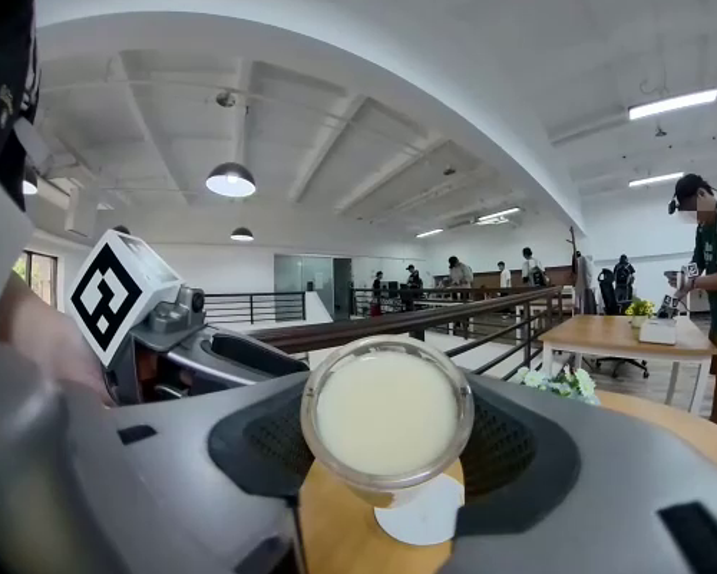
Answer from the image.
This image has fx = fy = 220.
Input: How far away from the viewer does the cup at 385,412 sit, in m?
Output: 0.07 meters
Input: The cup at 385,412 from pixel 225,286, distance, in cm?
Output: 662 centimeters
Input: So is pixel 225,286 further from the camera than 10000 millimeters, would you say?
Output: no
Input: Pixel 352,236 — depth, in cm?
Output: 691 centimeters
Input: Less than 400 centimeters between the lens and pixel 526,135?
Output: yes
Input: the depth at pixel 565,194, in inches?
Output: 98 inches
